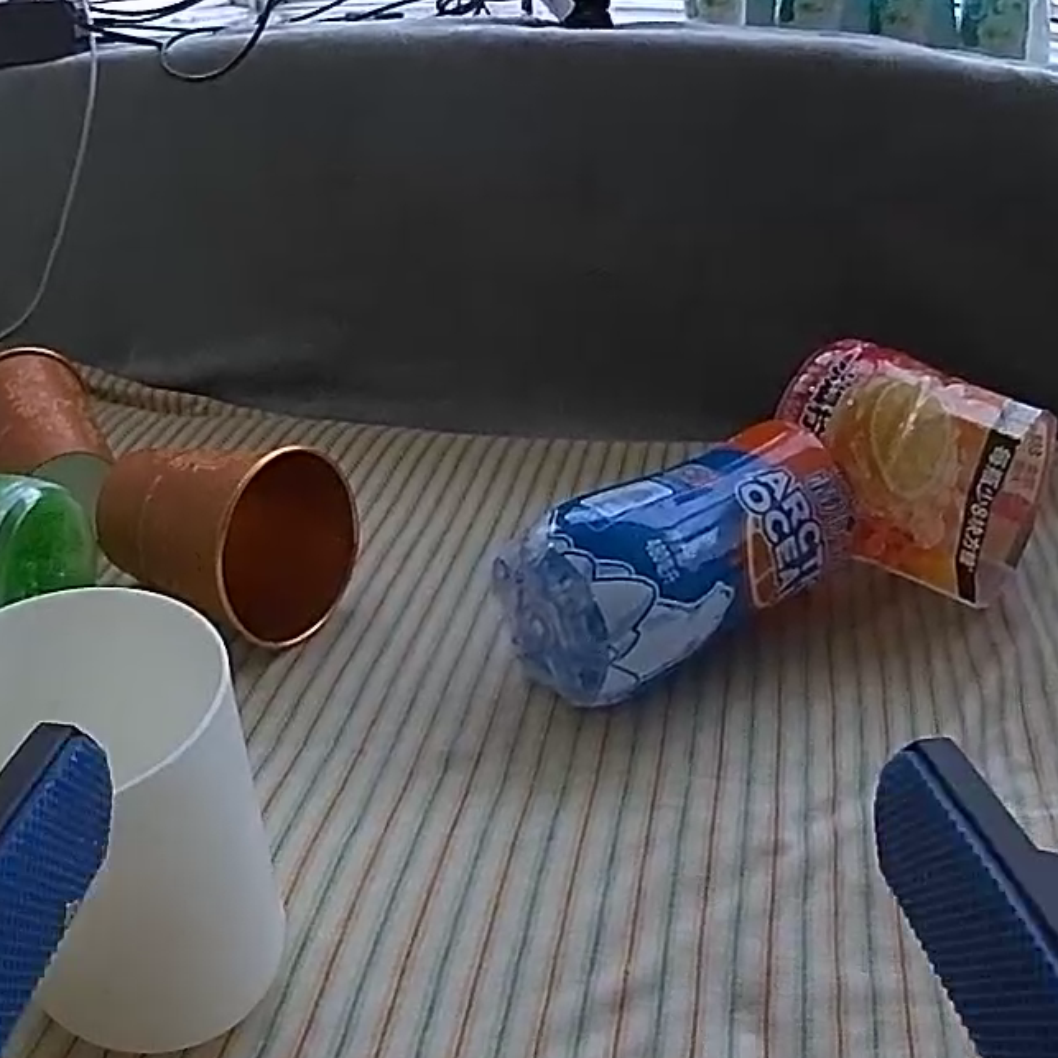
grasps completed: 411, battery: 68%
**Between the grey backrest seen at [563, 216] and the orange bottle seen at [925, 471], which is nearer the lens?**
the orange bottle

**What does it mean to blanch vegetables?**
Boil briefly, then cool in ice water

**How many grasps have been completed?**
411 grasps

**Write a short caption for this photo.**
A robot gripper faces a jumble of cups and drink containers on striped fabric.

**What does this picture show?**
Two blue gripper fingers reach over a striped cloth scattered with cups and colourful plastic-wrapped containers, with a dark grey surface behind.

**Grasp planning: width of the blue bottle seen at [645, 578]?**
6.0cm

**What's the depth to the blue bottle seen at [645, 578]?**
30.5cm

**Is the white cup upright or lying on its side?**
The white cup is standing upright.

